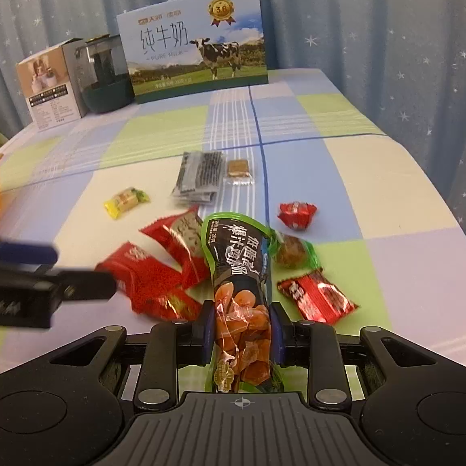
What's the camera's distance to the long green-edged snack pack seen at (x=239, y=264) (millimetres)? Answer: around 151 mm
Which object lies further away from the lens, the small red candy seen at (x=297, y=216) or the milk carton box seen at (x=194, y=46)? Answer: the milk carton box
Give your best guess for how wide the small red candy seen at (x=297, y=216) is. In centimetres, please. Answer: around 2.8 cm
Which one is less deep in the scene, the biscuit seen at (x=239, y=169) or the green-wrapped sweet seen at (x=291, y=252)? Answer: the green-wrapped sweet
